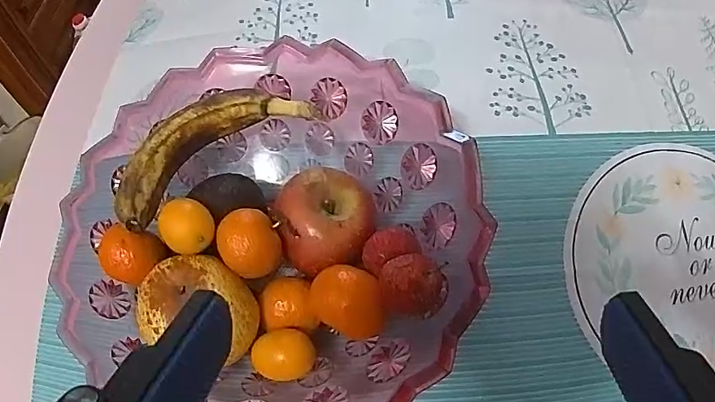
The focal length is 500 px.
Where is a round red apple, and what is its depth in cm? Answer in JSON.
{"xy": [324, 211], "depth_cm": 28.6}
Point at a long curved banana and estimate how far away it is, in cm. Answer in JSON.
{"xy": [220, 115], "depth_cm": 31.6}
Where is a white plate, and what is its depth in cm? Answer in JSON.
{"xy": [668, 221], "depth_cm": 33.9}
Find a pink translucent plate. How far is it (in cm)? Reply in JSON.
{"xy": [383, 129], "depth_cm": 33.4}
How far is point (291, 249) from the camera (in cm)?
28.1
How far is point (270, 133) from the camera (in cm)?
35.6
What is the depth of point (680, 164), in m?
0.364
